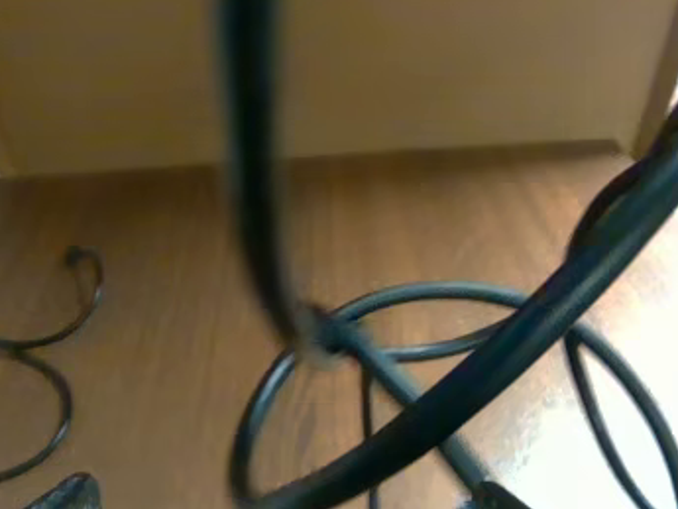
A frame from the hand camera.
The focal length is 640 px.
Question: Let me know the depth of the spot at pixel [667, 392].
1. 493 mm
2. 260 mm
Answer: 1

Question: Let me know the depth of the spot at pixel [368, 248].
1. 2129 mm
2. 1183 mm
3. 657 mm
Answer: 3

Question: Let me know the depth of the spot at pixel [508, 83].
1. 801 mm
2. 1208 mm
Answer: 1

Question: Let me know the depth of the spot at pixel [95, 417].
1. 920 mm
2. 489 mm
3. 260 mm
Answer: 2

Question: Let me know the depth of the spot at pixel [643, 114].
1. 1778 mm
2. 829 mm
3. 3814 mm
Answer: 2

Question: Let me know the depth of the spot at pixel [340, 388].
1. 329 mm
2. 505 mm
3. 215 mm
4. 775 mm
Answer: 2

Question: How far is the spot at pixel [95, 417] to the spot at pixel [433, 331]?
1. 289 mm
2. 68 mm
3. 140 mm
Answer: 1

